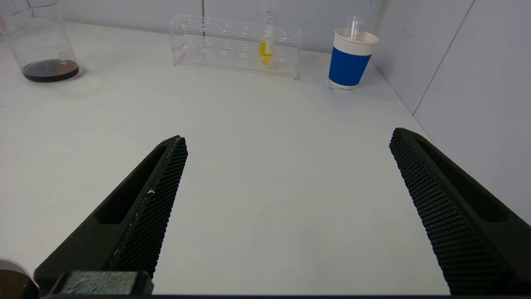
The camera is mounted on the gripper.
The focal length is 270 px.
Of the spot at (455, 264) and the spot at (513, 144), the spot at (513, 144) is lower.
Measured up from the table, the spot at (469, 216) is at 16 cm.
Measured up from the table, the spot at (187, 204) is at 0 cm.
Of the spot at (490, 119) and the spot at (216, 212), the spot at (490, 119) is higher.
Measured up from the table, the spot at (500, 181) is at 4 cm.
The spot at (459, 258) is 15 cm above the table.
